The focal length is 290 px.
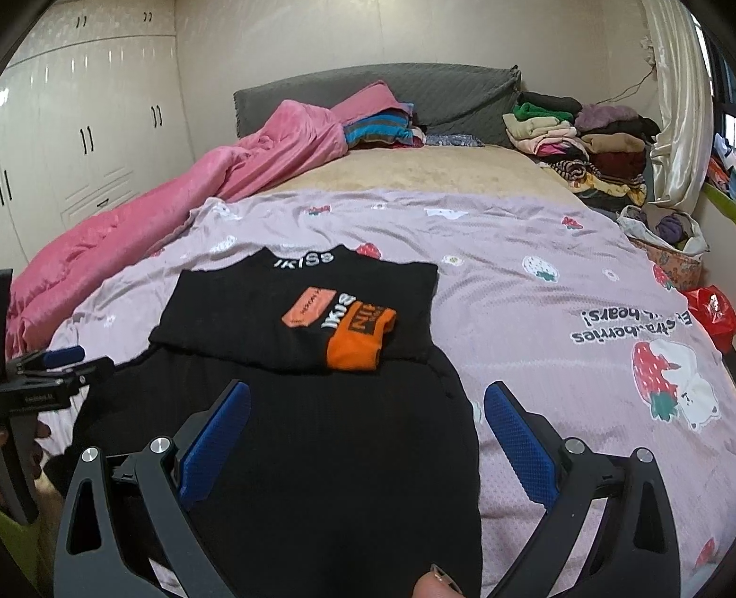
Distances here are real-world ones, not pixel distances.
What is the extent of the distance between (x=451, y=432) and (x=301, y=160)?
1232 millimetres

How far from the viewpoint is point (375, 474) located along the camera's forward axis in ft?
0.59

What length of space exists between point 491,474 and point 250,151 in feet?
4.68

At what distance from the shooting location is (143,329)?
14.11 inches

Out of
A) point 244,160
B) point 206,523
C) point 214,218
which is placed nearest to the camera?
point 206,523

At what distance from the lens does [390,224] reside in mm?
550

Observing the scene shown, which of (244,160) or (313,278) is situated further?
(244,160)

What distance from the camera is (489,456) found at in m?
0.19

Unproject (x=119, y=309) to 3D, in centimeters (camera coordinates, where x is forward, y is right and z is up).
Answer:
(41.1, -48.2, -1.7)

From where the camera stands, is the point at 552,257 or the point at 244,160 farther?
the point at 244,160

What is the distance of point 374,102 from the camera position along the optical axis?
1.49 metres

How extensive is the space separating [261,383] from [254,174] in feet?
3.09

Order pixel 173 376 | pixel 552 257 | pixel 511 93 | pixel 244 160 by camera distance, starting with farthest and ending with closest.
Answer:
pixel 511 93 → pixel 244 160 → pixel 552 257 → pixel 173 376

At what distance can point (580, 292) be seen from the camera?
0.34 meters

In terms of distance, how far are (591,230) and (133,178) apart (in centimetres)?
286.1

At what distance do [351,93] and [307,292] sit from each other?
1971 millimetres

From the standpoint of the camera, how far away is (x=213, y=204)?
737mm

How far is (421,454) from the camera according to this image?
186 millimetres

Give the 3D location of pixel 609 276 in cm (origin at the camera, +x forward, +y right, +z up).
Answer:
(36.9, 41.3, 4.1)

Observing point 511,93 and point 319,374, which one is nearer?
point 319,374

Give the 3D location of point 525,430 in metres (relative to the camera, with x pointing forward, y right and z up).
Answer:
(0.074, 0.049, -0.041)

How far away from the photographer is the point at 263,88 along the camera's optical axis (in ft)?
5.78

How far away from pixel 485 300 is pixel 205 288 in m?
0.40
